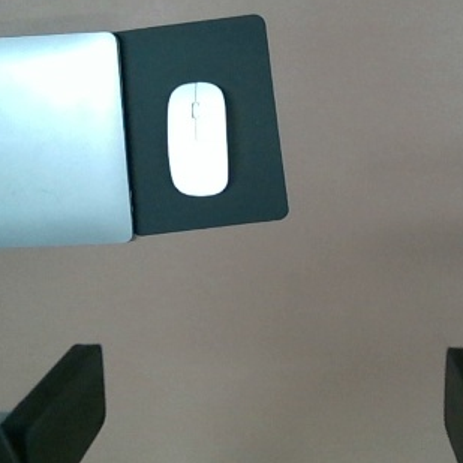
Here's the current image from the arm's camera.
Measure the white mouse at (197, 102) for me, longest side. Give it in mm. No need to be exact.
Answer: approximately 112 millimeters
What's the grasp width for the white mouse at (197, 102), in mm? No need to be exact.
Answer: approximately 58 millimeters
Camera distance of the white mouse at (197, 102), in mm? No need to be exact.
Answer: approximately 572 millimeters
